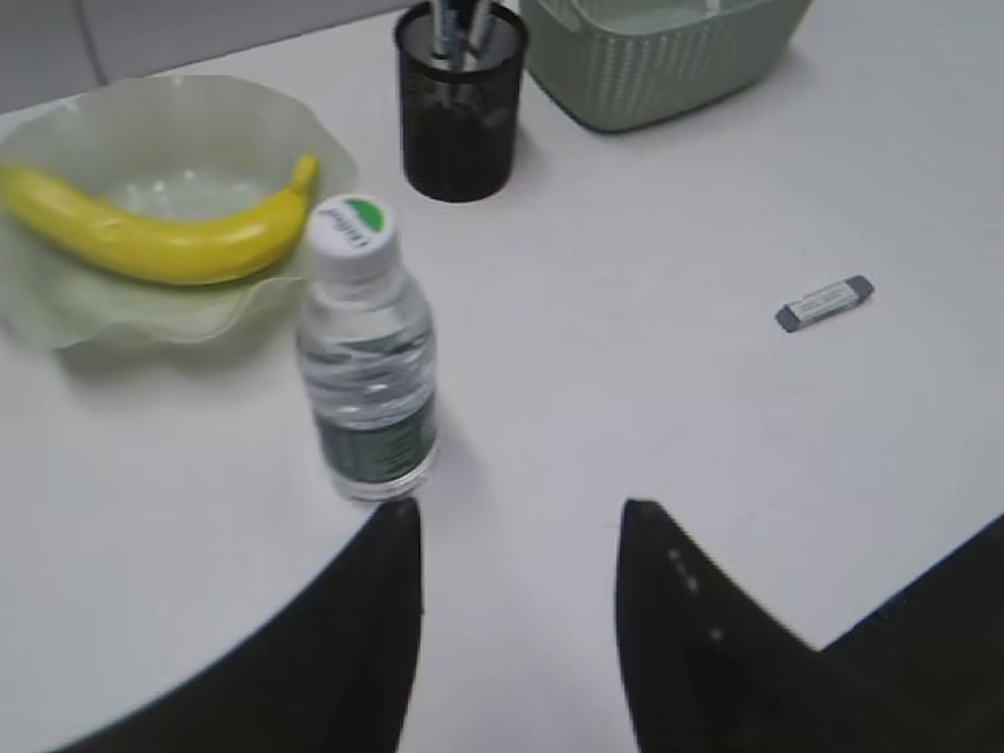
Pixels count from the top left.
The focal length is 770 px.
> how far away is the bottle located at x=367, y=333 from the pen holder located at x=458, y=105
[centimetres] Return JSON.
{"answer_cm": 22.2}
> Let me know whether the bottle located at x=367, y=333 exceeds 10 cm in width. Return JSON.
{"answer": false}
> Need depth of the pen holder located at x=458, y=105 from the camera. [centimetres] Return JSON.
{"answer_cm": 46.1}
